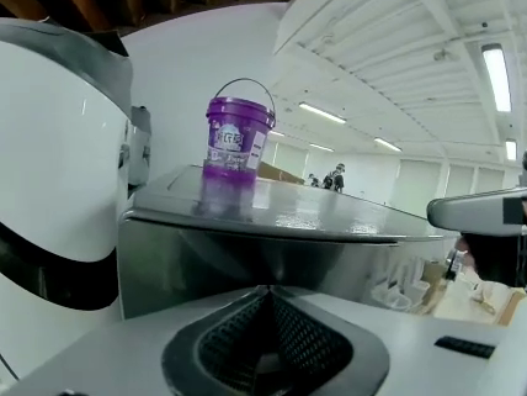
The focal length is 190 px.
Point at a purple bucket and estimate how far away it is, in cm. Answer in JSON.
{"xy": [239, 123], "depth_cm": 37.8}
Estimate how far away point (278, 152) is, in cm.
710.1
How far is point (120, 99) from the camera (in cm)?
30.6
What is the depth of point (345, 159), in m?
6.725
